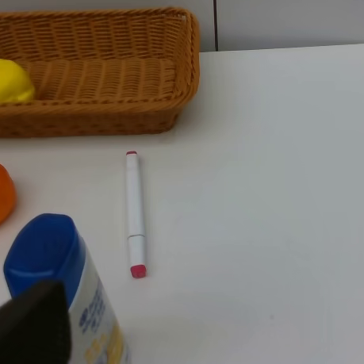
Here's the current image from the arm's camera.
Prompt: Please say if the bottle at (49, 251) is on the left or right of the tool.
Response: left

Prompt: find the forward offset of the bottle at (49, 251) from the fingertips along the gripper's axis
Response: 11.9 centimetres

